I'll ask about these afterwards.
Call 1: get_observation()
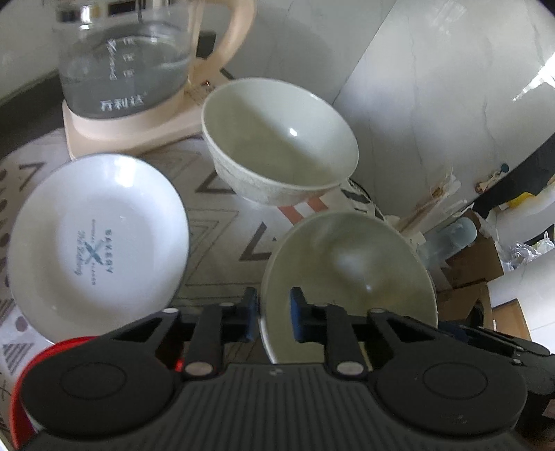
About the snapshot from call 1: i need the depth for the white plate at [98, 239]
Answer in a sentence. Its depth is about 0.197m.
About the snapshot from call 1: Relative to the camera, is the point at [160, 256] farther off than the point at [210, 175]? no
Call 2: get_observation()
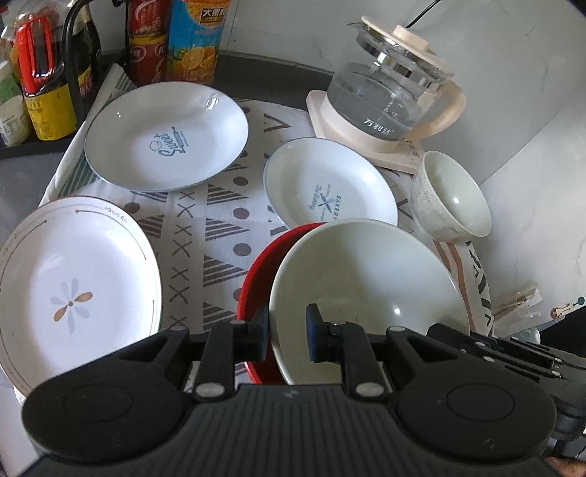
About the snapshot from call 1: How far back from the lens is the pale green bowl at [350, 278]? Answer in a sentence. That's 0.212m.
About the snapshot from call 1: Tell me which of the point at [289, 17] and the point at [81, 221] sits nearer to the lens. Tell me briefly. The point at [81, 221], I think.
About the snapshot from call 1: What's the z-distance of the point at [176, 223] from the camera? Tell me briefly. Estimated at 0.204m.
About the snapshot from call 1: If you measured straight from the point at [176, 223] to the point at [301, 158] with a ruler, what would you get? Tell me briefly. Estimated: 0.163m.
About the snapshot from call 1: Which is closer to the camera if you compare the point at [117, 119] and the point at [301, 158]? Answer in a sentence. It's the point at [117, 119].
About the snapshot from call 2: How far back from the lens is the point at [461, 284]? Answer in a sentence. Its depth is about 0.367m.
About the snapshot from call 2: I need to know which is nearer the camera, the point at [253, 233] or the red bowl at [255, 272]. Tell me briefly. the red bowl at [255, 272]
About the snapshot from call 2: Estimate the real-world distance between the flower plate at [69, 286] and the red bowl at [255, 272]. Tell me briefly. Around 0.192m, point to point.
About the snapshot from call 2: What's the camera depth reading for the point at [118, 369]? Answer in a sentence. The camera is 0.060m from the point at [118, 369].
